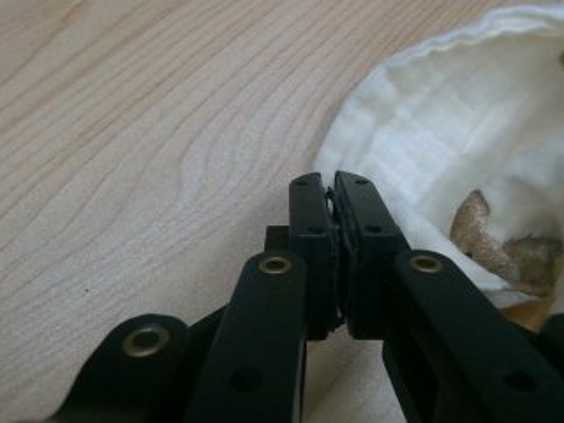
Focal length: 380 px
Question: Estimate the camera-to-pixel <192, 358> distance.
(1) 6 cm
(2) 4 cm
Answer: 1

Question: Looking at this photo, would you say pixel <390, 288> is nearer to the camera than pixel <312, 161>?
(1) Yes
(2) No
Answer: 1

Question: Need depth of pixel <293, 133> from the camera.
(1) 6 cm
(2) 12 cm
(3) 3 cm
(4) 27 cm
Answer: 2

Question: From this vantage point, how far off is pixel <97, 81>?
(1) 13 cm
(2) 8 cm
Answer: 1

